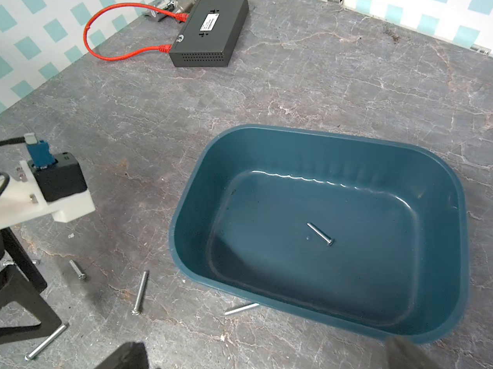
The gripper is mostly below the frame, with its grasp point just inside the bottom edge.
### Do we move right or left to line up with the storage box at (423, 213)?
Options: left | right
right

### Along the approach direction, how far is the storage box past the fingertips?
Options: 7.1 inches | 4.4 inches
7.1 inches

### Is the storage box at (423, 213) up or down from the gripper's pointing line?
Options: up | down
down

